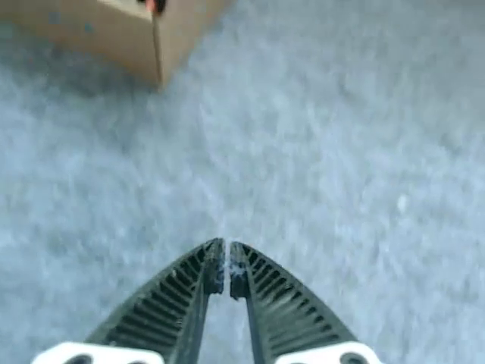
Could you estimate how far the box near (x=163, y=46) is from the camera in cm? Tell me briefly.
=> From the viewpoint of this photo, the box near (x=163, y=46) is 17.5 cm away.
Could you estimate how far point (x=391, y=62) is from the camera in cm? Tell me briefly.
=> From the viewpoint of this photo, point (x=391, y=62) is 24.1 cm away.
Could you estimate how far point (x=382, y=110) is from the camera in cm? Tell me briefly.
=> From the viewpoint of this photo, point (x=382, y=110) is 21.9 cm away.
Could you estimate how far point (x=15, y=62) is from the camera in cm? Tell me briefly.
=> From the viewpoint of this photo, point (x=15, y=62) is 18.8 cm away.
Could you estimate how far point (x=400, y=16) is from the camera in cm? Tell me briefly.
=> From the viewpoint of this photo, point (x=400, y=16) is 26.6 cm away.
Could you estimate how far point (x=110, y=185) is from the camera in cm? Tell me briefly.
=> From the viewpoint of this photo, point (x=110, y=185) is 16.8 cm away.
